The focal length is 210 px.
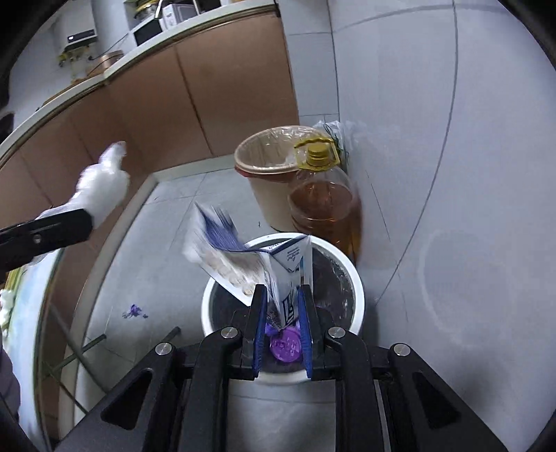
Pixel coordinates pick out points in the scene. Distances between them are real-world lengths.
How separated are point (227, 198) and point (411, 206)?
82.3 centimetres

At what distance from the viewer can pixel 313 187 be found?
50.4 cm

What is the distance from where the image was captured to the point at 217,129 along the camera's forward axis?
0.884 metres

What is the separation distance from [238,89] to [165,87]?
0.353 meters

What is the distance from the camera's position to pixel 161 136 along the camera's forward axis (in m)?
0.901

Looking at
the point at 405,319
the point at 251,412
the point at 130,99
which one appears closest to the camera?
the point at 405,319

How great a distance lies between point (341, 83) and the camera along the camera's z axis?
49.4 centimetres

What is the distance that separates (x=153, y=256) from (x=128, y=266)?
0.478ft

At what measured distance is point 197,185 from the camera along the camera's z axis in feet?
3.415

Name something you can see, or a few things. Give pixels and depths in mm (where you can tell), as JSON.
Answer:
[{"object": "purple scrap", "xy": [134, 311], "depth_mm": 615}, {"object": "big oil bottle", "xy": [323, 202], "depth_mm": 478}, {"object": "purple cap", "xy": [286, 342]}]

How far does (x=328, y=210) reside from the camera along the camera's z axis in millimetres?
465

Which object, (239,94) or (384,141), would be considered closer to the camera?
(384,141)

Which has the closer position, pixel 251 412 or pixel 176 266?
pixel 251 412

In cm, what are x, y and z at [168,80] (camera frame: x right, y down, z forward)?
(-50.7, -70.0, 66.4)

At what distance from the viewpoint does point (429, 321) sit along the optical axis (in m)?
0.163

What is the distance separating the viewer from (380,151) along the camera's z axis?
0.971ft

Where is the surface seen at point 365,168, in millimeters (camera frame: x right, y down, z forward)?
(174, -143, 408)

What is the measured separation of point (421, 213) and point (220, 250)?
0.192 metres
